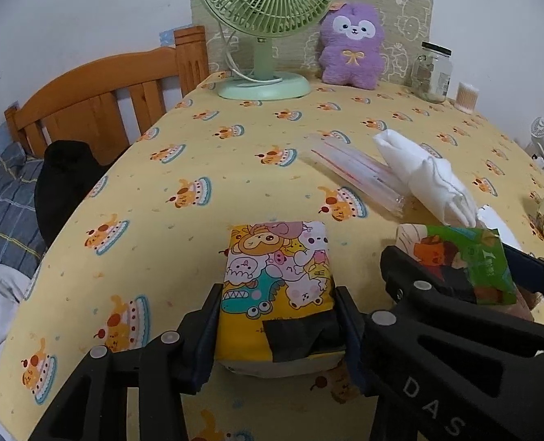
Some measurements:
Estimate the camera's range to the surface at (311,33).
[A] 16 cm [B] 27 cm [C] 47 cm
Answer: C
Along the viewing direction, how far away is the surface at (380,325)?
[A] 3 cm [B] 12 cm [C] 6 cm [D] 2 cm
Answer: C
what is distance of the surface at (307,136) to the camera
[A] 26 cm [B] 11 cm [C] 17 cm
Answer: A
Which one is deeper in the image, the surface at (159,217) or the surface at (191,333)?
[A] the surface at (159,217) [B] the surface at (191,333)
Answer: A
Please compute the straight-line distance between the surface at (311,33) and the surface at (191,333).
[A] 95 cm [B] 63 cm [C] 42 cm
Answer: B
